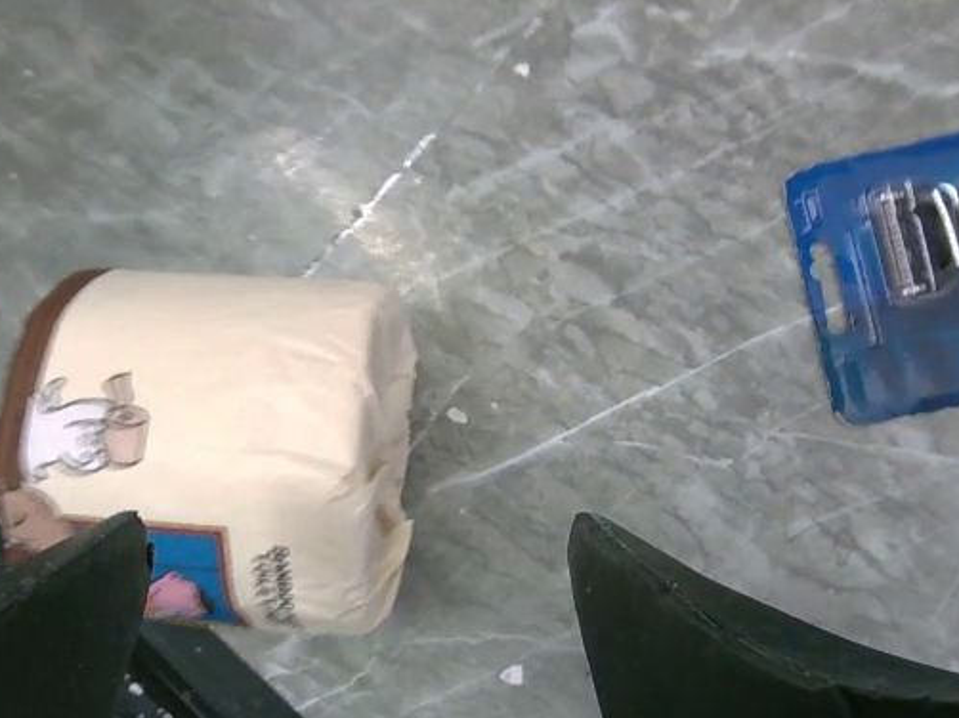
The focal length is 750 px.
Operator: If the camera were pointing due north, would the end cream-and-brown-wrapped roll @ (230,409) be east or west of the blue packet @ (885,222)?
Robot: west
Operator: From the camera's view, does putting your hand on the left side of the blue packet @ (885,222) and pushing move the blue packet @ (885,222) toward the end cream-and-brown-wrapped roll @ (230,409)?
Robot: no
